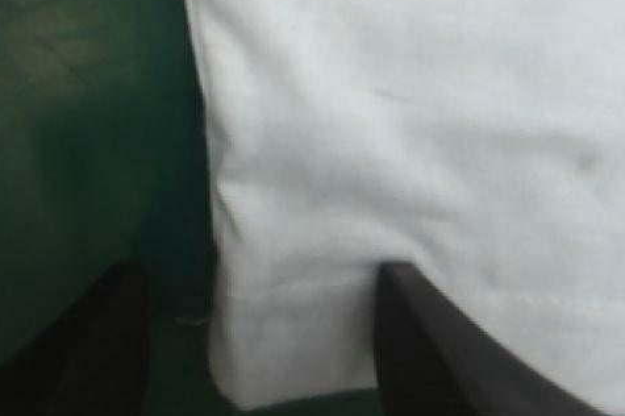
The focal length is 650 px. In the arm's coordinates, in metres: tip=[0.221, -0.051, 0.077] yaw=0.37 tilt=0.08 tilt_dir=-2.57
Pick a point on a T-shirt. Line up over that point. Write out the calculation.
T-shirt: at (280, 354)
Where the gripper would land: (270, 308)
Offset right in the picture ≈ 0.001 m
Offset up in the picture ≈ -0.010 m
Picture right, in the arm's axes = (cos(yaw), sin(yaw)) = (cos(0.37), sin(0.37)) = (0.932, 0.362)
Picture up, in the arm's axes = (-sin(yaw), cos(yaw)) = (-0.362, 0.932)
Move = offset right × picture right + offset up × picture up = 0.001 × (0.932, 0.362) + (-0.010) × (-0.362, 0.932) = (0.005, -0.009) m
New position = tip + move = (0.221, -0.051) + (0.005, -0.009) = (0.226, -0.060) m
Distance to move = √(0.005² + (-0.009)²) = 0.010 m
Lined up to begin with (within 0.02 m)? 0.010 < 0.02, so yes
